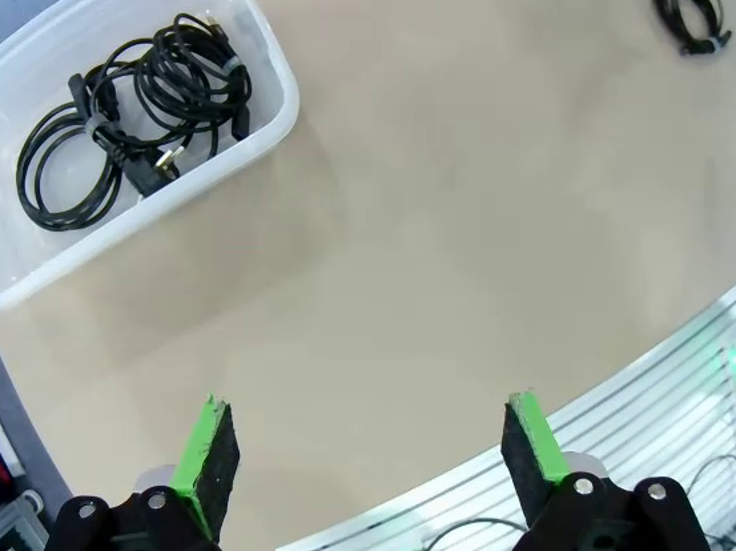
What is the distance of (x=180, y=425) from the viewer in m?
0.434

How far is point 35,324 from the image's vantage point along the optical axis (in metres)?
0.415

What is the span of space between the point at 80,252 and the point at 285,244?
0.613ft

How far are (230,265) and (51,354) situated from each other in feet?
0.718

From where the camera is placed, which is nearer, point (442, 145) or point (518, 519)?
point (442, 145)

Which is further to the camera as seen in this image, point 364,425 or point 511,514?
point 511,514

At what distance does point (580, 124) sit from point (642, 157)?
0.087 meters

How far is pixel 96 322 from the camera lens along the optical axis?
423 millimetres

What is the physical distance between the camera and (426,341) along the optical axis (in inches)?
17.94

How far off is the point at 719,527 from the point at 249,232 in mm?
990

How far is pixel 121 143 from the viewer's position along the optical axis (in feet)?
1.144

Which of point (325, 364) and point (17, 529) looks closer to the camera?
point (325, 364)

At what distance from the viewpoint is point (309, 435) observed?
44.7cm

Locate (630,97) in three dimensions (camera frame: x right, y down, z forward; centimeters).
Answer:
(30.2, -20.6, 47.4)

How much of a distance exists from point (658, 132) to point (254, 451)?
0.566 meters

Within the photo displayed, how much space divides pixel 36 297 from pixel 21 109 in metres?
0.194

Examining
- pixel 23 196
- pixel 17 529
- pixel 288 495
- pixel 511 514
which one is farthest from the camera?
pixel 17 529

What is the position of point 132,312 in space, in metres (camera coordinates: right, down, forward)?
(-0.227, 0.035, 0.427)

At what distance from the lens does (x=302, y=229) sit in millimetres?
442

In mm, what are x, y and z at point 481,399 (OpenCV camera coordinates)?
(113, 124, 462)

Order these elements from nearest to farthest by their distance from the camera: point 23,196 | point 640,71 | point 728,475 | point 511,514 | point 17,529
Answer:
point 23,196, point 640,71, point 511,514, point 728,475, point 17,529

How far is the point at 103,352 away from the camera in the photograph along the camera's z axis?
42.4 centimetres

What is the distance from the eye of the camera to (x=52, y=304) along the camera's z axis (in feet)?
1.370
